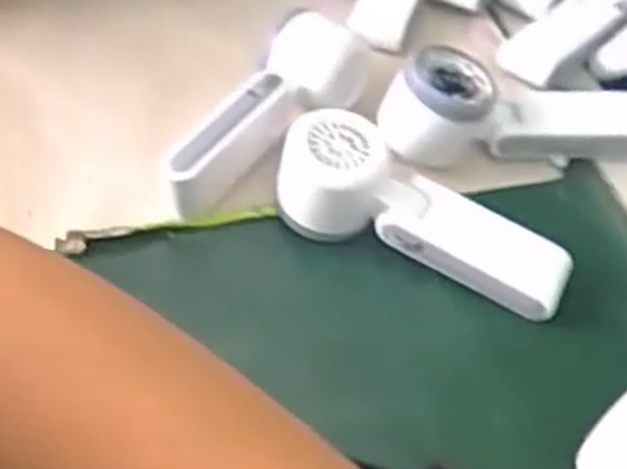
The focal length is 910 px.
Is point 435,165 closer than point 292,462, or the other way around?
point 292,462

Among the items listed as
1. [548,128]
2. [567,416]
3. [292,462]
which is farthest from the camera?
[548,128]

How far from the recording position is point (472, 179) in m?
0.573

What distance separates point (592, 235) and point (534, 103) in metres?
0.103

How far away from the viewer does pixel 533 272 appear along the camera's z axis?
0.496 m

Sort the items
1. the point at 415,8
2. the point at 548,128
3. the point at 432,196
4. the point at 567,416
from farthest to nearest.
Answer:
the point at 415,8
the point at 548,128
the point at 432,196
the point at 567,416

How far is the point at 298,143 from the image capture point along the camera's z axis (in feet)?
1.649

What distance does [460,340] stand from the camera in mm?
500

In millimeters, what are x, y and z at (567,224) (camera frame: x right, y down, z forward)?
(151, -6, 545)

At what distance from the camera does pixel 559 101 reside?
59.1cm

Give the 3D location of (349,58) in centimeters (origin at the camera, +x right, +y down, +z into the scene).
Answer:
(2.4, -11.4, 58.8)

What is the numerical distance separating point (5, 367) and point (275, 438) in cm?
7.4

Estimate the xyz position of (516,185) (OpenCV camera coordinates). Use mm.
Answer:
(128, -31, 578)

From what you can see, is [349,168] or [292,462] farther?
[349,168]

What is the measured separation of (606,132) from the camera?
0.583m

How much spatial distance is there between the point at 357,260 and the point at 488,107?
0.418ft

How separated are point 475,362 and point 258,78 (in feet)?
0.723

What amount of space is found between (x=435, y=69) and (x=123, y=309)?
0.349m

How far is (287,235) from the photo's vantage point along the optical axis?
532mm

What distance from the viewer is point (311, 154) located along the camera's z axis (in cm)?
49.8

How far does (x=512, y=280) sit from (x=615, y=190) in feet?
0.415

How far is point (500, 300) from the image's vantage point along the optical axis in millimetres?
504

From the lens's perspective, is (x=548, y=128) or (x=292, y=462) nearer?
(x=292, y=462)
